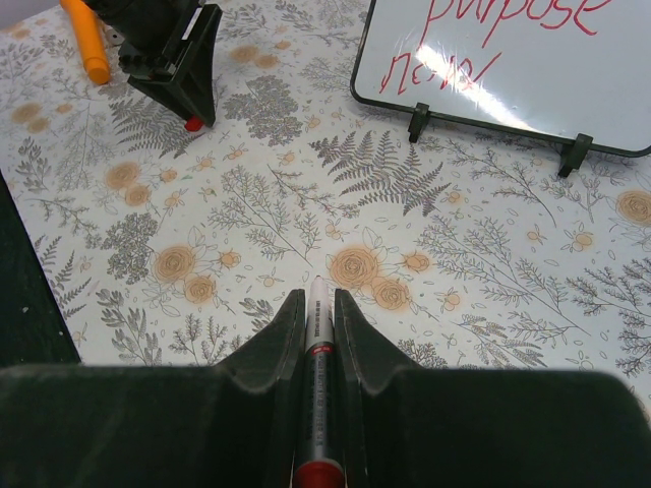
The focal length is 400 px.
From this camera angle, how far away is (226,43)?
1.847 feet

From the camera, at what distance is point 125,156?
46.7cm

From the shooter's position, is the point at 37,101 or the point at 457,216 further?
the point at 37,101

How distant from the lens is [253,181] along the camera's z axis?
0.42 m

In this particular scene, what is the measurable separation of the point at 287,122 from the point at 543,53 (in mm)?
269

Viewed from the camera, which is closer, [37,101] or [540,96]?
[540,96]

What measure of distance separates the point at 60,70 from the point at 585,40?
66.4cm

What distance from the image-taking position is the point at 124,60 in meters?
0.40

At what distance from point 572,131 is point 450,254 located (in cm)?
16.7

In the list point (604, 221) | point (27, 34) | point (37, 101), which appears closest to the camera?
point (604, 221)

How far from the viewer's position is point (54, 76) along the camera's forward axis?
56.9 centimetres

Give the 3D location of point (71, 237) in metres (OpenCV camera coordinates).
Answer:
(-0.265, -0.012, 0.412)

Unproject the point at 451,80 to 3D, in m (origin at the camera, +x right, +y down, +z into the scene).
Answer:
(0.127, -0.170, 0.404)

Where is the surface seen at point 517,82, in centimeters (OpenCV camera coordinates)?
(18.5, -16.0, 38.2)

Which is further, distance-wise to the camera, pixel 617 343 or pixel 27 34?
pixel 27 34

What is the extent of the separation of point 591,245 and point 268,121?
35.6cm

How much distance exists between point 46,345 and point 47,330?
0.01m

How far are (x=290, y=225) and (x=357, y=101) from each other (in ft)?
0.61

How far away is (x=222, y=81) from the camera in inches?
20.41

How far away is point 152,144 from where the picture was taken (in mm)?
471

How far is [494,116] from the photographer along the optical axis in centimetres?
39.2

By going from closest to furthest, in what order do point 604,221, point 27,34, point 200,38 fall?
point 604,221, point 200,38, point 27,34

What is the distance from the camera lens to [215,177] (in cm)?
43.3
